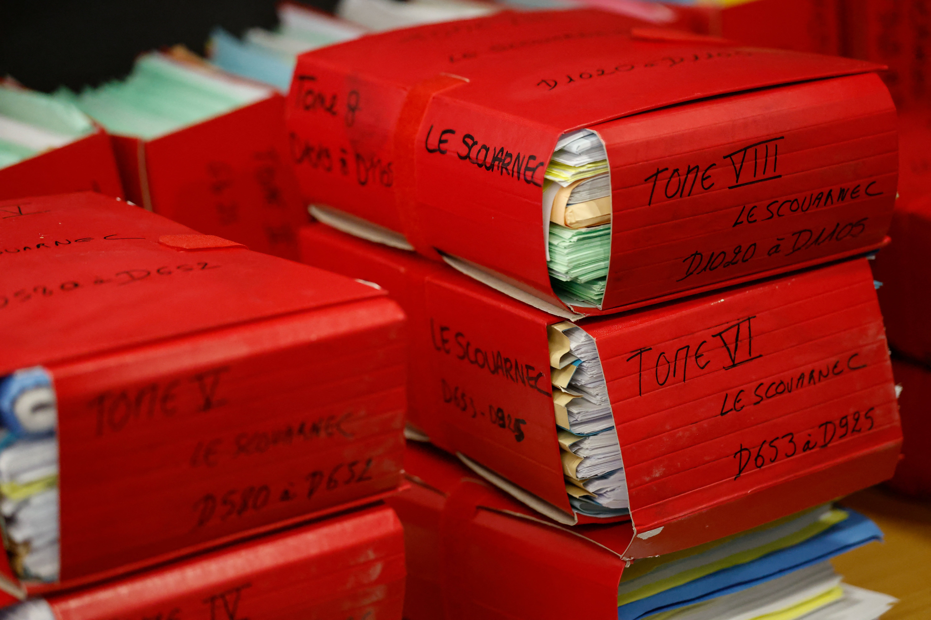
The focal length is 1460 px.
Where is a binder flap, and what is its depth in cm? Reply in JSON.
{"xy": [749, 390], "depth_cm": 82.1}
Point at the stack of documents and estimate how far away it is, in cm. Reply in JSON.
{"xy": [645, 391], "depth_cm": 78.8}
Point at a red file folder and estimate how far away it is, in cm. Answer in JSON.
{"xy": [645, 126], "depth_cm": 76.2}
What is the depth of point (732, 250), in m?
0.800
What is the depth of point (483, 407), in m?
0.856
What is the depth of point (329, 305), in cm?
70.2
